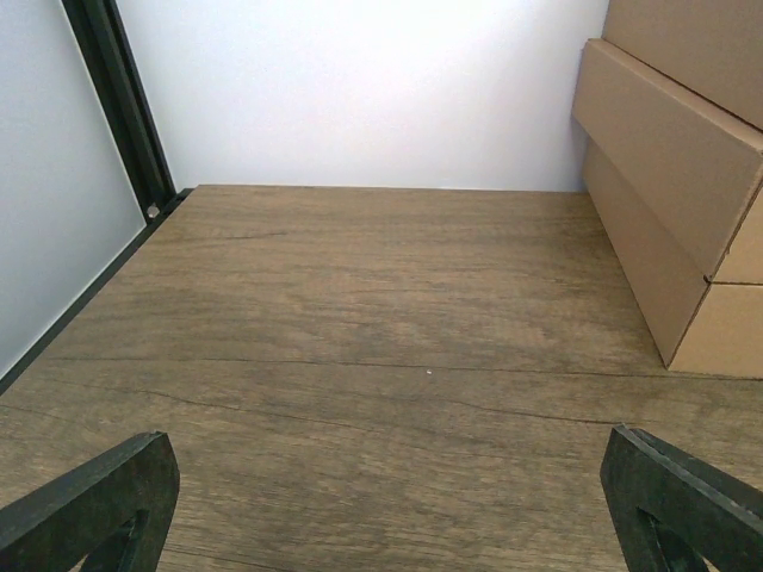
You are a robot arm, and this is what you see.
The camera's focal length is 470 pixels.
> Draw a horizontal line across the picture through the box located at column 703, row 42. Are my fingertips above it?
No
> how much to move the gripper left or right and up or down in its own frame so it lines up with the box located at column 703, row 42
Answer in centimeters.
Right by 16.3 cm and up by 8.7 cm
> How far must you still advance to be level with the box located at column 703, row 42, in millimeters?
197 mm
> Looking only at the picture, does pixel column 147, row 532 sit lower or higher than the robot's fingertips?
Lower
